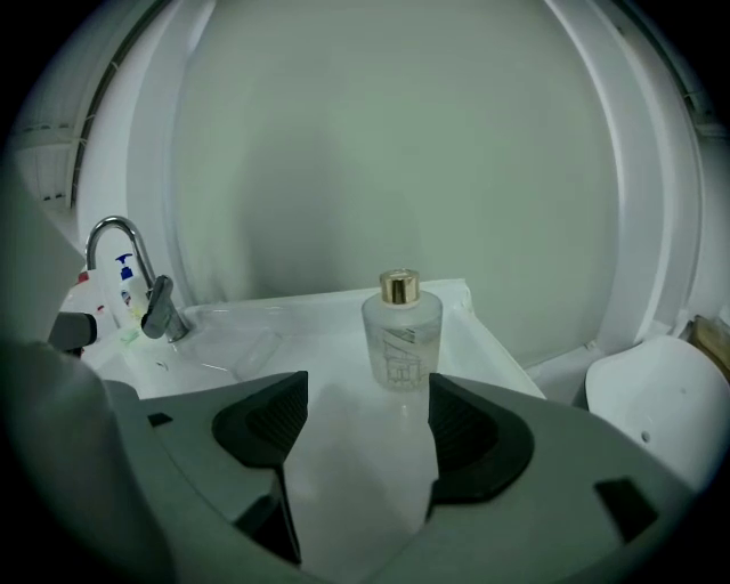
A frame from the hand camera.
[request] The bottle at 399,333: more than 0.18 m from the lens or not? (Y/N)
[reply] N
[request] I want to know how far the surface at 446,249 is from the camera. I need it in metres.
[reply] approx. 0.329 m
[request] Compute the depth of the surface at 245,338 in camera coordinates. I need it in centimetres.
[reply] approx. 23.6 cm
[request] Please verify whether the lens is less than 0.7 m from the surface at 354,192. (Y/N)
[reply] Y
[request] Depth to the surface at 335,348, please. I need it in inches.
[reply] approx. 8.2 in
